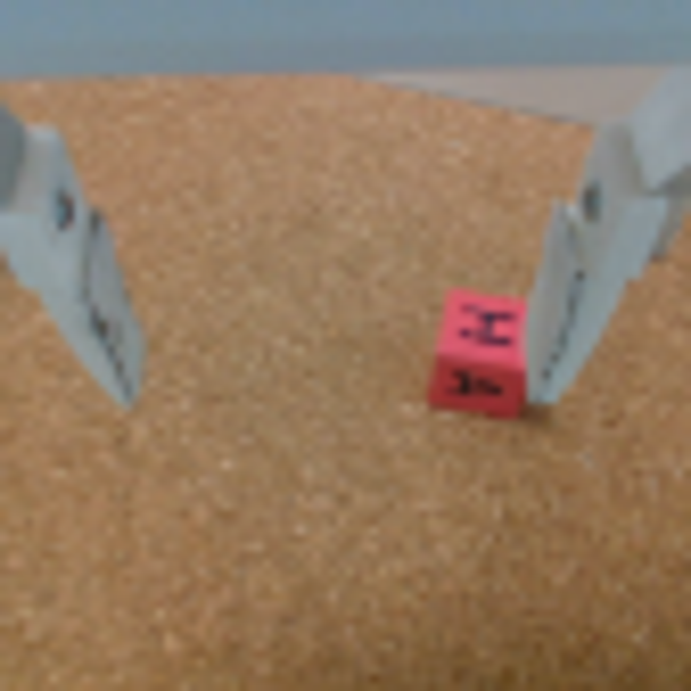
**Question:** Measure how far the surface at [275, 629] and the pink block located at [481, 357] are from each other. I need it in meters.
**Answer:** 0.119

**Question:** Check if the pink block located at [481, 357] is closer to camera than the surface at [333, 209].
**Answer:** Yes.

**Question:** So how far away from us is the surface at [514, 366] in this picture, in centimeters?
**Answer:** 31.6

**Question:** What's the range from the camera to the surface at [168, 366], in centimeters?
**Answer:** 34.9

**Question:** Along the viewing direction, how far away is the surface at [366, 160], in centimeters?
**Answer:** 43.1

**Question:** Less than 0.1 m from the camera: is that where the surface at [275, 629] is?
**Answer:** No.

